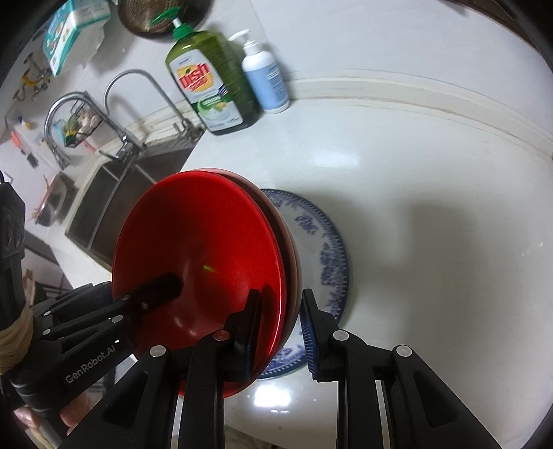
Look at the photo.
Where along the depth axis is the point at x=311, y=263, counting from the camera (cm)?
Roughly 20.6 cm from the viewpoint.

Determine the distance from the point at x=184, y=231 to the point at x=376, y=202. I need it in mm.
Looks like 207 mm.

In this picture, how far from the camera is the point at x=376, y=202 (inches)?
Depth: 9.1 in.

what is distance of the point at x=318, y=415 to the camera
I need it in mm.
Its depth is about 154 mm.

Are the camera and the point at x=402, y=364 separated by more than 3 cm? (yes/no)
Yes

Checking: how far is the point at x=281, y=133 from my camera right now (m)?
The point at x=281, y=133 sits about 0.329 m away.

